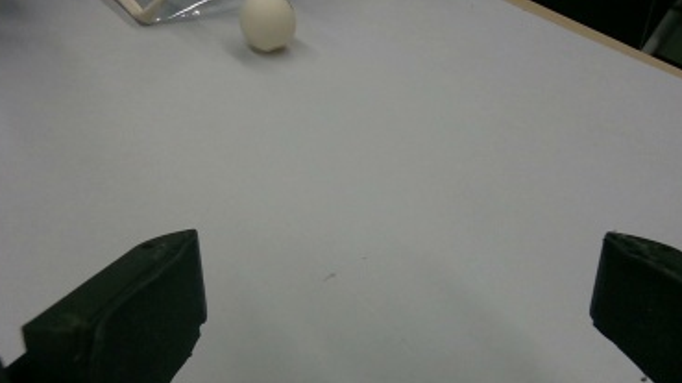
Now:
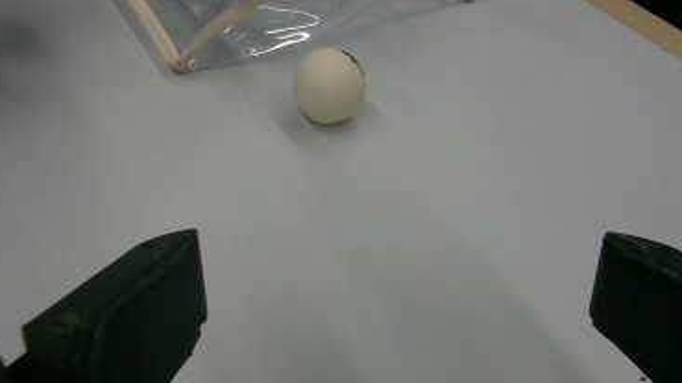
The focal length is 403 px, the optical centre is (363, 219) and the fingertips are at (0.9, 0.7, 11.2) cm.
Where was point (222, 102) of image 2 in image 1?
[182, 42]
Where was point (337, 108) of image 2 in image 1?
[275, 33]
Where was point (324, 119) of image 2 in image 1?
[266, 46]
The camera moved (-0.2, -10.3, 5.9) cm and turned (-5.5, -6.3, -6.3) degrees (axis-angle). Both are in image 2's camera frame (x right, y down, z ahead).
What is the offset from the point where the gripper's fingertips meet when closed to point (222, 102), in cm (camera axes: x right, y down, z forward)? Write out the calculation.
In image 1: (182, 42)
Lens distortion: small
With the camera's turn undone = (182, 42) rotated by (5.5, 6.3, 6.3) degrees = (248, -15)
Shift in y = -15 - 102 = -117 px
Pixels from centre = -15 - 219 = -234 px
Depth = (focal length * move down - pixels from centre * move ahead) / shift = (403 * (-10.3) - (-234) * 5.9) / (-117) = (-4150.9 - (-1380.6)) / (-117) = -2770.3 / (-117) = 23.7 cm
Right of the camera = (x - centre x) * depth / focal length = (222 - 363) * 23.7 / 403 = -8.3 cm
Down from the camera = (y - centre y) * depth / focal length = (102 - 219) * 23.7 / 403 = -6.9 cm
From the fingertips = (right, down, depth) - fingertips = (-8.3, -6.9, 23.7) - (0.9, 0.7, 11.2) = (-9.2, -7.6, 12.5) cm
Is that point where the fingertips would close? no
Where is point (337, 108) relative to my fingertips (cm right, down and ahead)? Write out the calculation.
In image 1: (275, 33)
Lens distortion: small
With the camera's turn undone = (275, 33) rotated by (5.5, 6.3, 6.3) degrees = (341, -19)
Shift in y = -19 - 108 = -127 px
Pixels from centre = -19 - 219 = -238 px
Depth = (focal length * move down - pixels from centre * move ahead) / shift = (403 * (-10.3) - (-238) * 5.9) / (-127) = (-4150.9 - (-1404.2)) / (-127) = -2746.7 / (-127) = 21.6 cm
Right of the camera = (x - centre x) * depth / focal length = (337 - 363) * 21.6 / 403 = -1.4 cm
Down from the camera = (y - centre y) * depth / focal length = (108 - 219) * 21.6 / 403 = -5.9 cm
From the fingertips = (right, down, depth) - fingertips = (-1.4, -5.9, 21.6) - (0.9, 0.7, 11.2) = (-2.3, -6.6, 10.4) cm
Is that point where the fingertips would close? no
